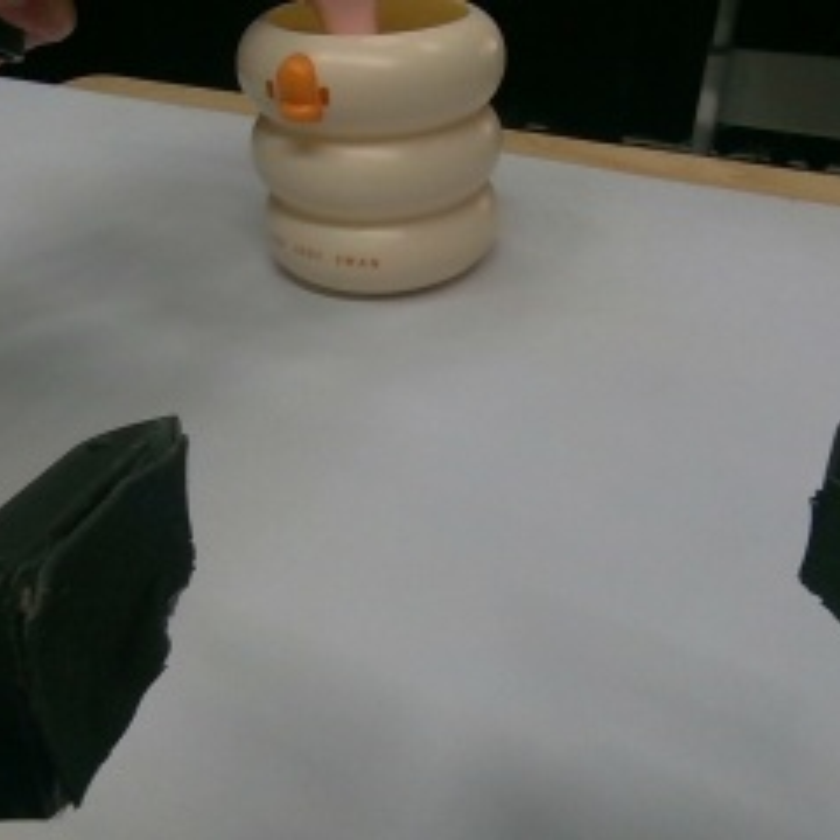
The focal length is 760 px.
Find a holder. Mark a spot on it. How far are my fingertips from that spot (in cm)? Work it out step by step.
Where the fingertips would meet: at (482, 463), depth ≈ 11.2 cm
Holder: at (383, 159), depth ≈ 27.6 cm
Ahead = object depth − fingertip depth = 27.6 − 11.2 = 16.4 cm
Right of the fingertips ≈ -2.3 cm
Down from the fingertips ≈ -10.1 cm
Straight-line distance = √(ahead² + right² + down²) = √(16.4² + (-2.3)² + (-10.1)²) = 19.4 cm
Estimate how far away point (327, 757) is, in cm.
16.4
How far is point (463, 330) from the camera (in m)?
0.293
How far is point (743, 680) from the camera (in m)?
0.175
